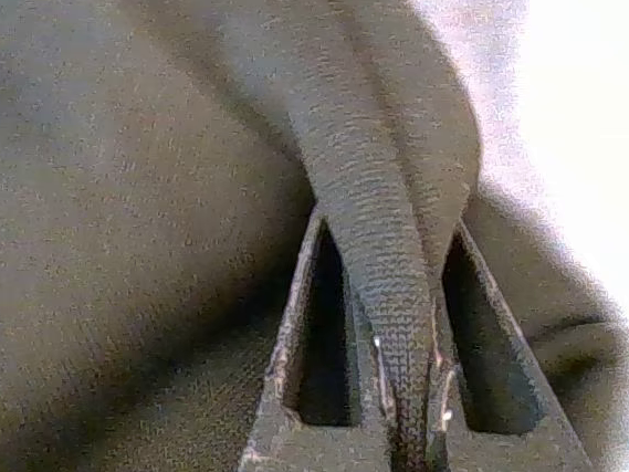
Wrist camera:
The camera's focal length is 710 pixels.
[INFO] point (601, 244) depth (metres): 0.194
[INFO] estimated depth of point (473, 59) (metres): 0.211
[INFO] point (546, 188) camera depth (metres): 0.199
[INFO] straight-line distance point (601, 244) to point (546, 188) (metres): 0.021
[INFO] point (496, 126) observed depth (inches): 8.1
